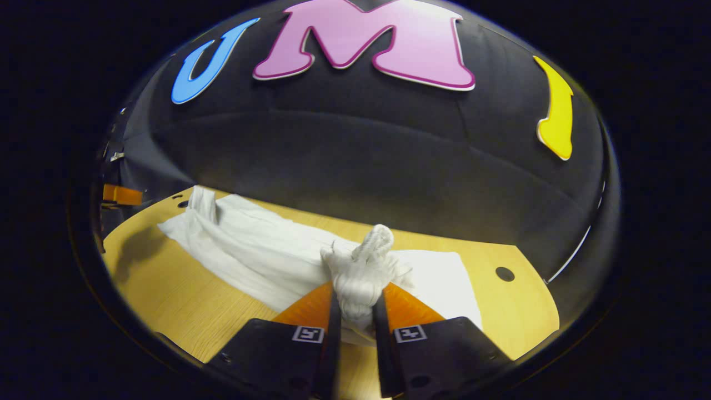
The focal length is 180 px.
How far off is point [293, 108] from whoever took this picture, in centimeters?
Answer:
25.3 cm
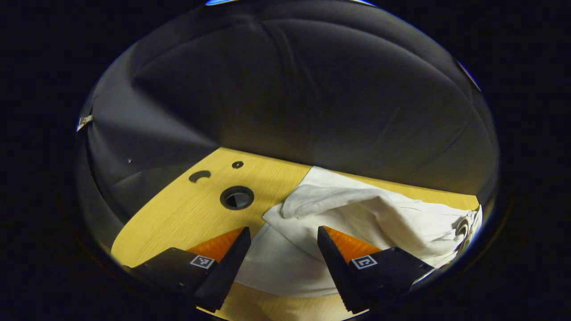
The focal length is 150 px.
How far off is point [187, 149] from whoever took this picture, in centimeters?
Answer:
28.8 cm
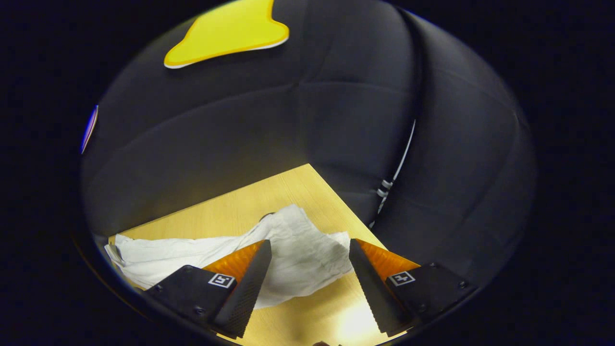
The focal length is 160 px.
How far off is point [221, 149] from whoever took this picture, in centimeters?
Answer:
23.6 cm
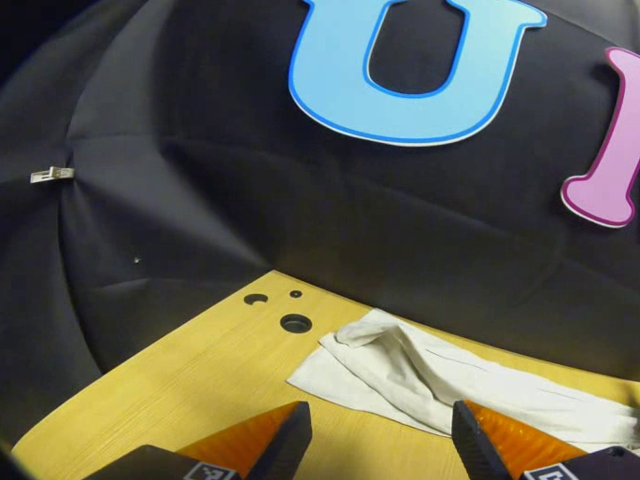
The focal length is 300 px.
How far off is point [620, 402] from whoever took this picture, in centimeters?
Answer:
27.0 cm
